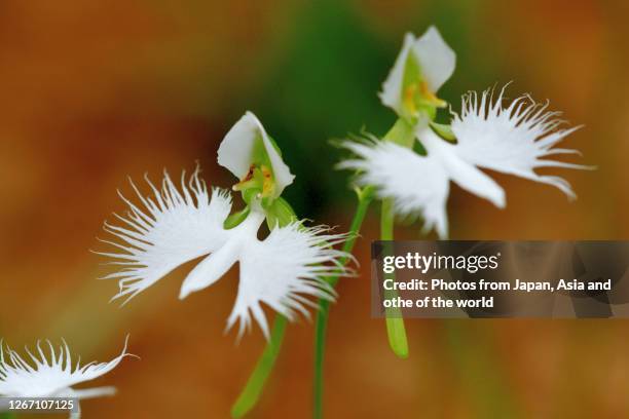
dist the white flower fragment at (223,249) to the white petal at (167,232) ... 1 centimeter
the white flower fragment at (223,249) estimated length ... 3 centimeters
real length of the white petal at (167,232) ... 2 centimeters
